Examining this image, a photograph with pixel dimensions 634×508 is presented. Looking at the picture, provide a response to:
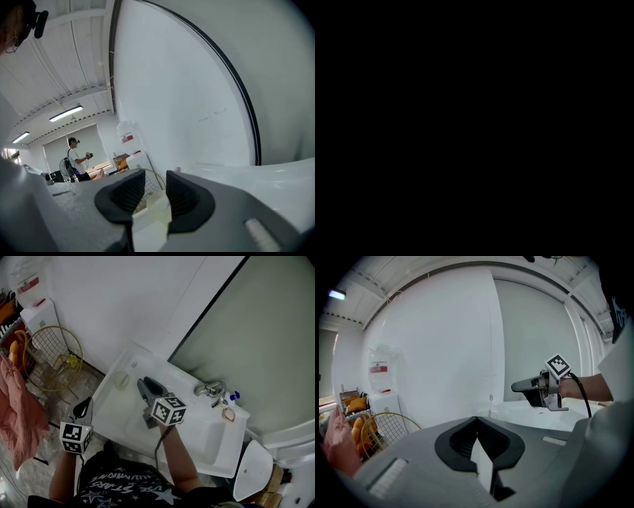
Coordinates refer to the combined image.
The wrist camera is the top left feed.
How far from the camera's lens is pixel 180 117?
38.3 cm

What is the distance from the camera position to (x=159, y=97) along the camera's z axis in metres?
0.475

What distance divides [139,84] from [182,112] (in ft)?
1.623

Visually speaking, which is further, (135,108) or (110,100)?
(110,100)

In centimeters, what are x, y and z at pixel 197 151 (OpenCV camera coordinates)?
(18.2, 11.7, 34.9)

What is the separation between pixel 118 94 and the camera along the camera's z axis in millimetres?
1724

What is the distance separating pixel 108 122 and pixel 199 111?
4168 mm

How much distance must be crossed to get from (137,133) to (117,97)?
1.417m

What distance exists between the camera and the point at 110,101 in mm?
2775

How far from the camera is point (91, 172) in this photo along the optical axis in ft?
9.361

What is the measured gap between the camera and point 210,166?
0.294 metres

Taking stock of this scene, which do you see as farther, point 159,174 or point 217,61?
point 159,174

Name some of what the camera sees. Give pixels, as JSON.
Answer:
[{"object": "cup", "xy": [154, 201]}, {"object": "person", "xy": [76, 159]}]

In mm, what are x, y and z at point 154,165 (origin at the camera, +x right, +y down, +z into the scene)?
(-37, 501, 985)

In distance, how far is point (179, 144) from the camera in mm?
452

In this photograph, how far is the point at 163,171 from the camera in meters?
0.792

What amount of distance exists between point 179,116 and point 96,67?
226.1cm

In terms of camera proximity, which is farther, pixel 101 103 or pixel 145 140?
pixel 101 103
